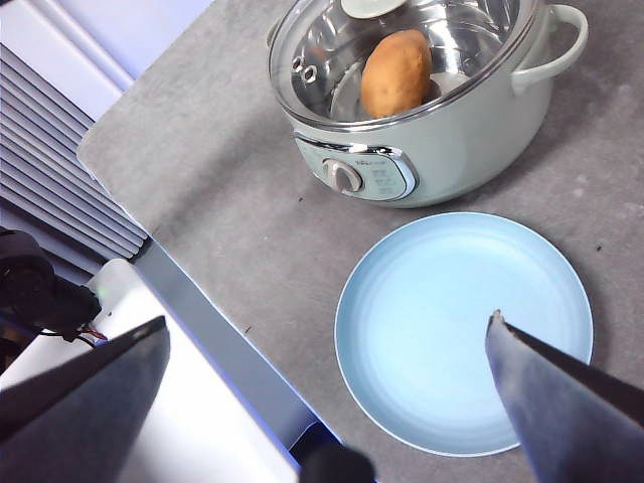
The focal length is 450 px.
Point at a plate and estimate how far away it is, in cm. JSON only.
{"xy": [462, 332], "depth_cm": 37.6}
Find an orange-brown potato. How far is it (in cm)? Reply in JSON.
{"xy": [394, 72], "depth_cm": 41.1}
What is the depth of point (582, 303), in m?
0.336
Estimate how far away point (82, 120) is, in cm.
141.6
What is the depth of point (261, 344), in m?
0.456
